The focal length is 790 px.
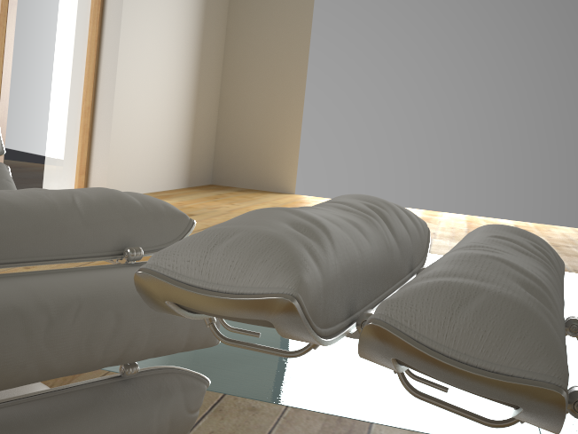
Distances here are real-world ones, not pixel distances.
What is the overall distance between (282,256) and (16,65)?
143 inches

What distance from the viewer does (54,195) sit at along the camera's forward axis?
1.03m

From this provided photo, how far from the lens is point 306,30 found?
6.46 metres

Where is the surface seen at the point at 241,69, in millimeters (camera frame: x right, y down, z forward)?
(-402, -1252, 6609)

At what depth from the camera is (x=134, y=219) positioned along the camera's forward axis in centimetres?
111

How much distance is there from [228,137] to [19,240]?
5773 mm

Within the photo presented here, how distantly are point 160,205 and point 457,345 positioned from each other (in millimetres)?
738

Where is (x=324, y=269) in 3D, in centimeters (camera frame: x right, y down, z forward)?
(3, 4, 59)

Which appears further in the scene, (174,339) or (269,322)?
(174,339)

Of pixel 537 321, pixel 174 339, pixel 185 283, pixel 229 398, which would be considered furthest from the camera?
pixel 229 398

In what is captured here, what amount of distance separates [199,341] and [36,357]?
0.28m

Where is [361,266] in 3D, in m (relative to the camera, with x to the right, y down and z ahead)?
(0.06, 0.04, 0.68)

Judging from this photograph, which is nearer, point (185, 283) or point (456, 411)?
point (185, 283)

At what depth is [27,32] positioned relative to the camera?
3.87m

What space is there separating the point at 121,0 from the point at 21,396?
13.0 ft

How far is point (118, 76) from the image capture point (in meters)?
4.64

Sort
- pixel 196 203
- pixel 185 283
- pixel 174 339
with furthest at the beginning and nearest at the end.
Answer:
1. pixel 196 203
2. pixel 174 339
3. pixel 185 283

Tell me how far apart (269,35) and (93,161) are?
7.93 feet

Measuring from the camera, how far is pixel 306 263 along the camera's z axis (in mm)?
557

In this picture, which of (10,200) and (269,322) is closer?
(269,322)

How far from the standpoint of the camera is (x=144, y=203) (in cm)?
114

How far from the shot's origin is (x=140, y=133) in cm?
509

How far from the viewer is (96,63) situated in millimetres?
4616
